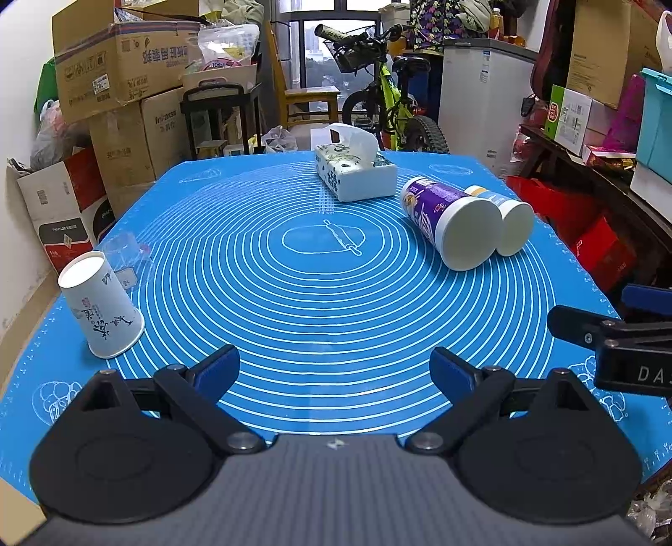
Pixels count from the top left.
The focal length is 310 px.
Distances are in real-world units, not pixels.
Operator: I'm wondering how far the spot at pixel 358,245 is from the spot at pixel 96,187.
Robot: 933 millimetres.
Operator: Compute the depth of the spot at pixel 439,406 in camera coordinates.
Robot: 196 millimetres.
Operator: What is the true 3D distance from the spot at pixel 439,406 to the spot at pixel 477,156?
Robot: 1419 millimetres.
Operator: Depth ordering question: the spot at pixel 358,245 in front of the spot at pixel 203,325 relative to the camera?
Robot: No.
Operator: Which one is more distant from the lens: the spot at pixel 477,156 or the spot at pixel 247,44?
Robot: The spot at pixel 477,156.
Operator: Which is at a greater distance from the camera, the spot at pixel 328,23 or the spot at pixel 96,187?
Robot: The spot at pixel 328,23.
